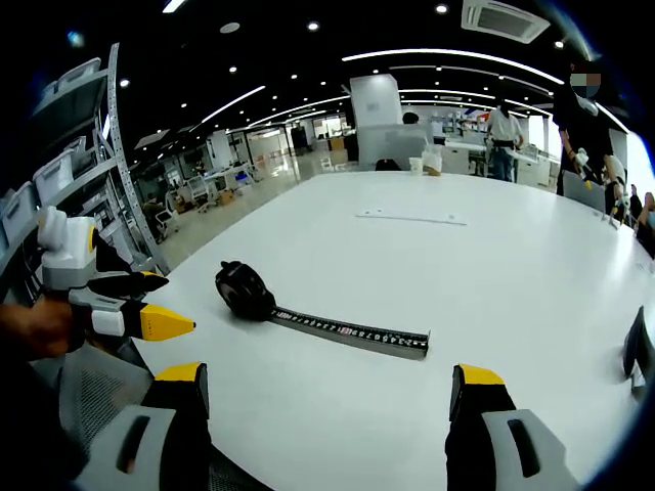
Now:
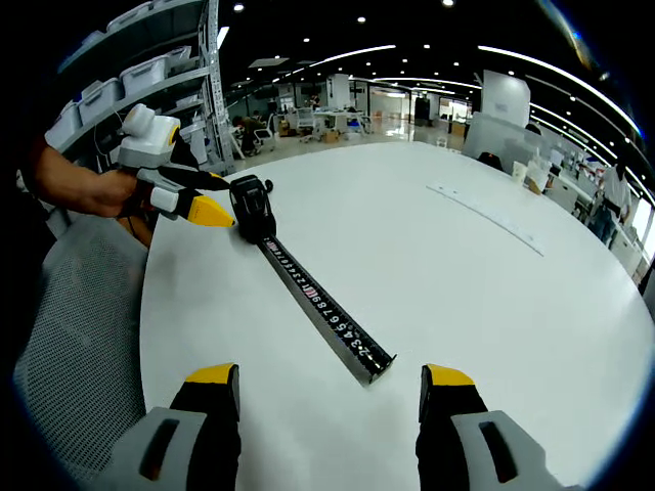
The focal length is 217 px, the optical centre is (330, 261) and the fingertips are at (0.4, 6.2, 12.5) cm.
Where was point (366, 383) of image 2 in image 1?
[422, 357]
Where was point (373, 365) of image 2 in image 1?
[420, 345]
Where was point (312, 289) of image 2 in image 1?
[346, 329]
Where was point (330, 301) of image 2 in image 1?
[364, 328]
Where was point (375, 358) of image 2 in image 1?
[419, 341]
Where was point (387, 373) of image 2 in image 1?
[428, 346]
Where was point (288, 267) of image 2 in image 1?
[313, 324]
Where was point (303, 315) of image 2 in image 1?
[350, 347]
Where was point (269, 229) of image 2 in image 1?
[270, 303]
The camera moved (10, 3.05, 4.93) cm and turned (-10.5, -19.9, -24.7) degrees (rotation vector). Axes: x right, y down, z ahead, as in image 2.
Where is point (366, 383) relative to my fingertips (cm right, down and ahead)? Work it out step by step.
In image 1: (422, 357)
Lens distortion: large, but it has little effect on this depth
Corrected for the turn = (422, 357) rotated by (10.5, 19.9, 24.7) degrees = (464, 375)
Parallax in x = 464 - 366 = 98 px
Pixels from centre = 464 - 330 = 134 px
Depth = (focal length × move right - pixels from centre × move ahead) / parallax = (217 × 10 - 134 × 4.93) / 98 = (2170 - 660.62) / 98 = 1509.38 / 98 = 15.4 cm
Right of the camera ≈ 3.0 cm
Down from the camera ≈ 9.8 cm
From the fingertips = (right, down, depth) - fingertips = (3.0, 9.8, 15.4) - (0.4, 6.2, 12.5) = (2.6, 3.6, 2.9) cm
Between the fingers? no
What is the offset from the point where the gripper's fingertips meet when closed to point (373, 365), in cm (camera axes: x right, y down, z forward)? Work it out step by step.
In image 1: (420, 345)
Lens distortion: large, but it has little effect on this depth
Corrected for the turn = (420, 345) rotated by (10.5, 19.9, 24.7) degrees = (468, 364)
Parallax in x = 468 - 373 = 95 px
Pixels from centre = 468 - 330 = 138 px
Depth = (focal length × move right - pixels from centre × move ahead) / parallax = (217 × 10 - 138 × 4.93) / 95 = (2170 - 680.34) / 95 = 1489.66 / 95 = 15.7 cm
Right of the camera ≈ 3.4 cm
Down from the camera ≈ 8.3 cm
From the fingertips = (right, down, depth) - fingertips = (3.4, 8.3, 15.7) - (0.4, 6.2, 12.5) = (3.0, 2.1, 3.2) cm
Between the fingers? no
